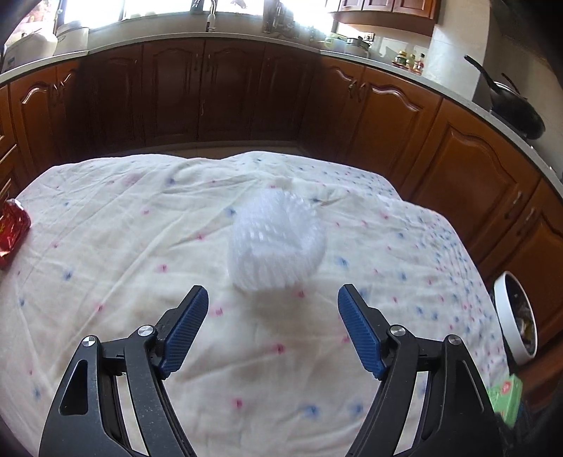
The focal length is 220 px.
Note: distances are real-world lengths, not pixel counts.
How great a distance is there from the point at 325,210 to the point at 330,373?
19.3 centimetres

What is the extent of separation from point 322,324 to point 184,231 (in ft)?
0.528

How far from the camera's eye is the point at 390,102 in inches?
28.05

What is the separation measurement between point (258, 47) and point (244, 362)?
4.575 feet

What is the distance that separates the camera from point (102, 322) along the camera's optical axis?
0.128m

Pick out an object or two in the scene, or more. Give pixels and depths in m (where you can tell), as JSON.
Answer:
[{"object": "white foam fruit net", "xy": [276, 241]}, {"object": "cloth-covered table", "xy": [106, 229], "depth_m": 0.191}, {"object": "green carton", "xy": [507, 397]}, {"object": "bin", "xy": [516, 316]}, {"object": "red packet", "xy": [12, 230]}]

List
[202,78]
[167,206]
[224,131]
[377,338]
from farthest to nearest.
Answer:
[224,131], [202,78], [167,206], [377,338]

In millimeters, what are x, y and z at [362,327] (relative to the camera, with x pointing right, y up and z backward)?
(39, -41, -80)

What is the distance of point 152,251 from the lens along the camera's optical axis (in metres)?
0.187

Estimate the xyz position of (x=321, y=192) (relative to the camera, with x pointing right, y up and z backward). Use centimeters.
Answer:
(7.1, 5.4, -29.8)

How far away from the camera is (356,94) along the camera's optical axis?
870 millimetres

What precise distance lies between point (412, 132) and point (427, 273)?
28.22 inches

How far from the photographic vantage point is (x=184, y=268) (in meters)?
0.183

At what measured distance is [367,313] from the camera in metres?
0.084

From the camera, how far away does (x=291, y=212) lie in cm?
17.4

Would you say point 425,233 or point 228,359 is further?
point 425,233

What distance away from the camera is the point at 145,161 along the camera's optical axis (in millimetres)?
288

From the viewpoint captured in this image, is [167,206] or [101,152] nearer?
[167,206]
